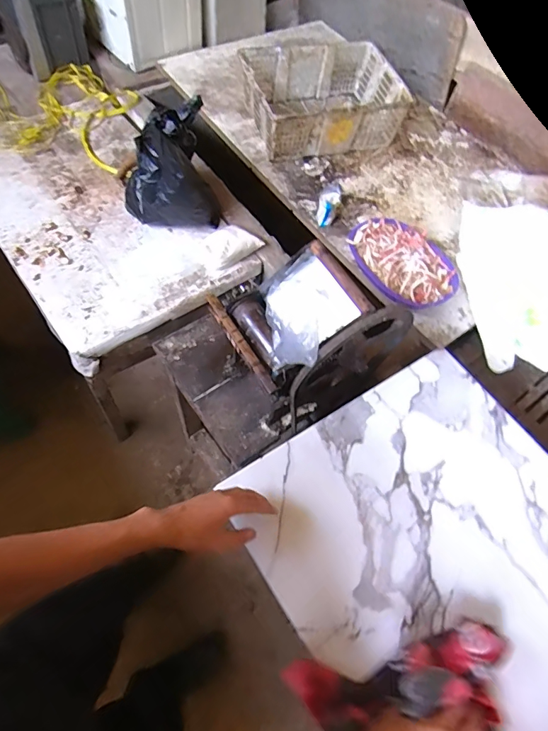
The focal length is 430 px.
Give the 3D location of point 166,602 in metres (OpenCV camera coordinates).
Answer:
(-0.316, 0.697, 1.274)

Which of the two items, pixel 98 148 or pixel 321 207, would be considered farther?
pixel 98 148

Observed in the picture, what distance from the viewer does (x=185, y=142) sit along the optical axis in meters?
1.104

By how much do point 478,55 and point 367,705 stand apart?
1813 millimetres

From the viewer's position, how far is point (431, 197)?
136.9cm

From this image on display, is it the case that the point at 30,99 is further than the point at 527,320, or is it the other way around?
the point at 30,99

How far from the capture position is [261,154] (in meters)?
1.347

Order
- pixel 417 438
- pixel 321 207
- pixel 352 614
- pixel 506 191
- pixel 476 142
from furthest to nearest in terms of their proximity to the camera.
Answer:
pixel 476 142 > pixel 506 191 > pixel 321 207 > pixel 417 438 > pixel 352 614

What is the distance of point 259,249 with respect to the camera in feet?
3.910

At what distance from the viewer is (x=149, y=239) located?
1.192m

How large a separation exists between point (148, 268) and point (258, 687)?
4.025 feet

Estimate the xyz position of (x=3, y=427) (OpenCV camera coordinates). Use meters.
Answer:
(-0.890, 0.204, 1.423)

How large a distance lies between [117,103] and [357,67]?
84.3cm

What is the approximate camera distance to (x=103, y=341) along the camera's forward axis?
3.343ft

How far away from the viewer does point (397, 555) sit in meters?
0.629

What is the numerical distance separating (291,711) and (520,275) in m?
1.341

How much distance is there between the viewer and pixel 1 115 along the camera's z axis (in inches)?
54.65

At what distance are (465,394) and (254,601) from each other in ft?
3.125

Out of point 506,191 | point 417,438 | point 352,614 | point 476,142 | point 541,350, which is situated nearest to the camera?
point 352,614

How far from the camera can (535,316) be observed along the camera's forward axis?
1079 millimetres

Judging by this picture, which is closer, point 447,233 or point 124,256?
point 124,256

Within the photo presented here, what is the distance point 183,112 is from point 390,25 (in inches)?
41.21

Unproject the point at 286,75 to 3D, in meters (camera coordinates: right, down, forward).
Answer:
(0.042, -0.978, 1.461)
